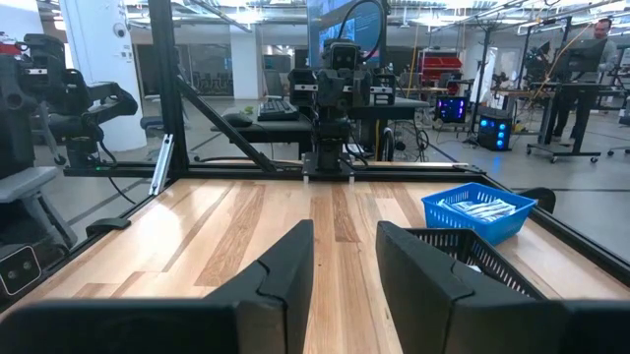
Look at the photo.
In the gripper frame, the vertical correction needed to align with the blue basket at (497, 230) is 6.7 inches down.
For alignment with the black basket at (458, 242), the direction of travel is right.
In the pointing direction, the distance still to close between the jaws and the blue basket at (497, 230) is 11.7 inches.
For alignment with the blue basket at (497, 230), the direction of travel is right.
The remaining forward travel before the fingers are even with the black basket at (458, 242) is 10.5 inches.
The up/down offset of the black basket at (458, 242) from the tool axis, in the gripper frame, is 6.7 inches down.
